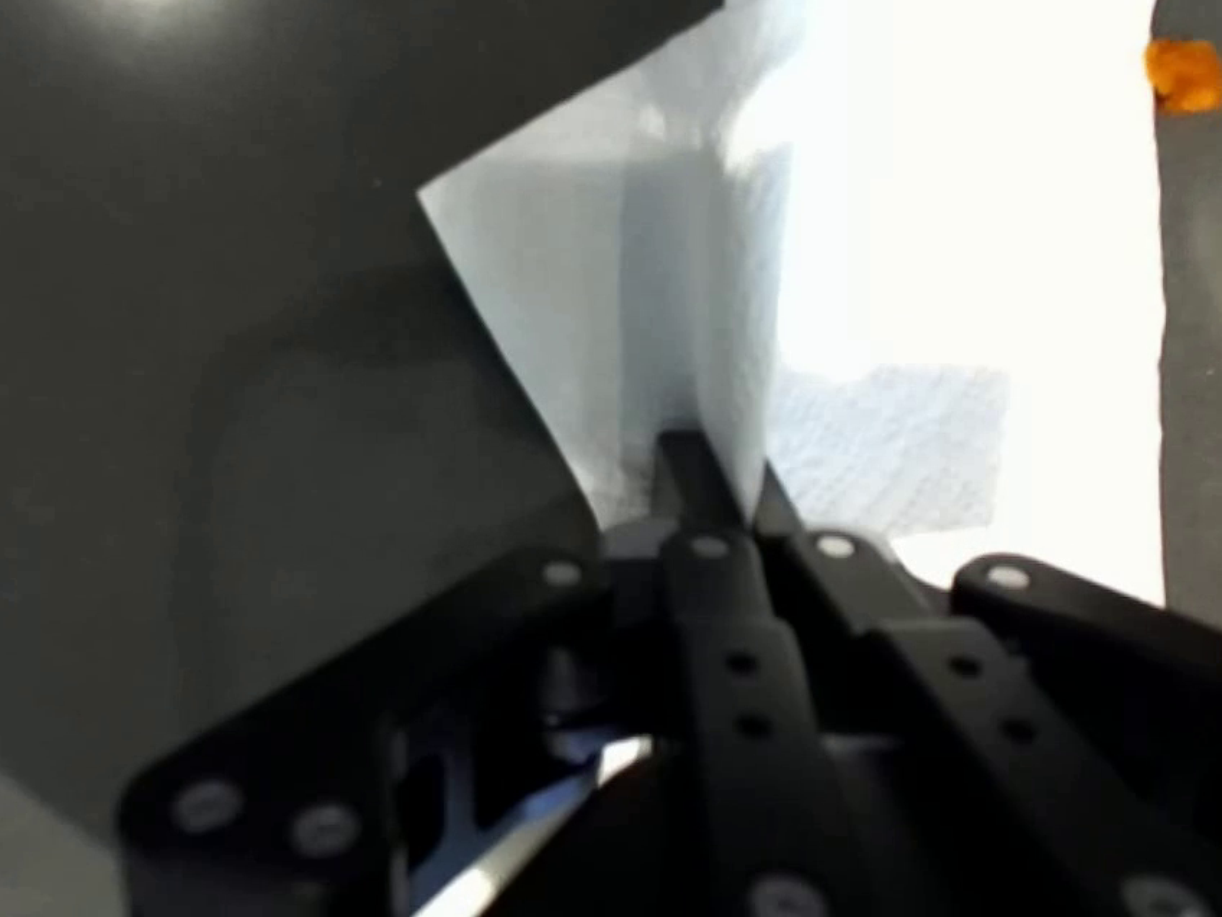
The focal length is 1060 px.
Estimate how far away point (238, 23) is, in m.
0.15
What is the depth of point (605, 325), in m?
0.16
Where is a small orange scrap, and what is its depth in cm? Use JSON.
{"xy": [1188, 71], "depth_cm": 15.7}
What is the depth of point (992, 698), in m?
0.09
